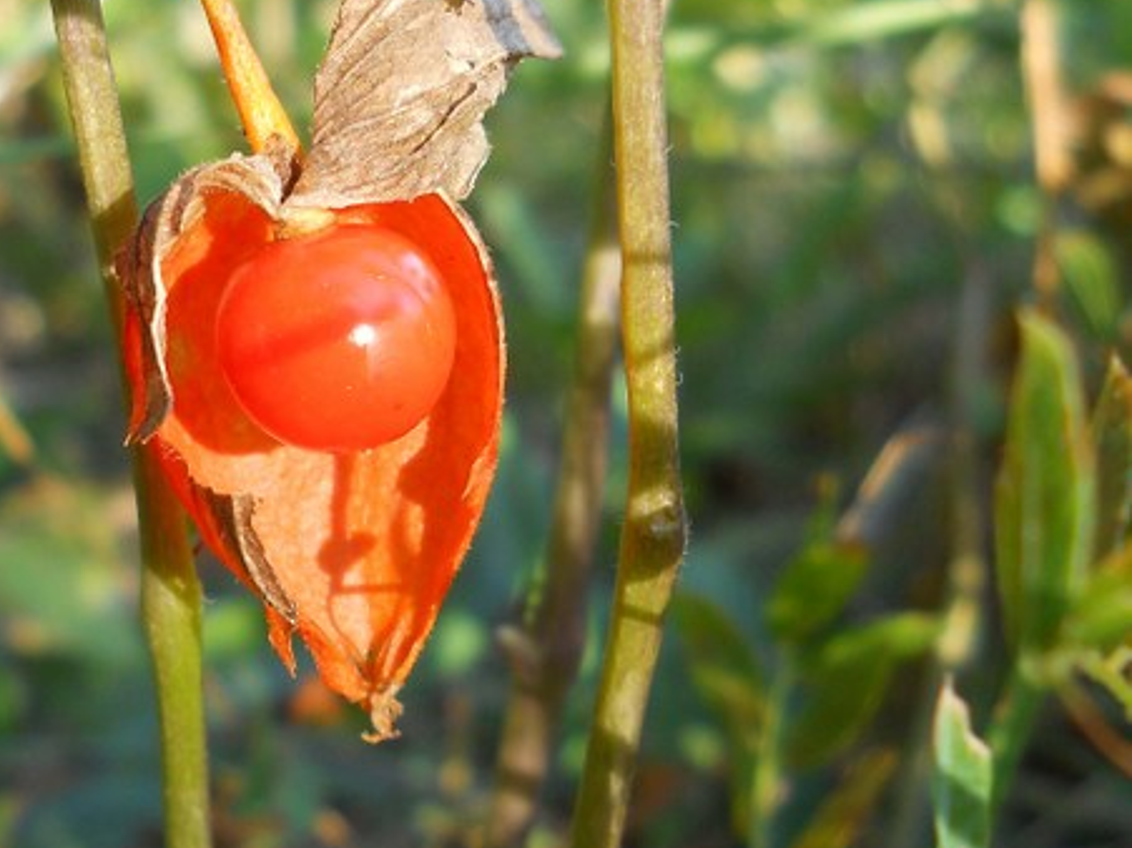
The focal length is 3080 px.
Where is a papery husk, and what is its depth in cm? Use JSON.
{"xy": [297, 498], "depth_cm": 20.8}
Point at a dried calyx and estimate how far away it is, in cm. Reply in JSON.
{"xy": [340, 322], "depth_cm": 19.1}
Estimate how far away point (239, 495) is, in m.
0.205
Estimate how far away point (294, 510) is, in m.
0.208
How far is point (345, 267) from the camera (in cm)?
19.4
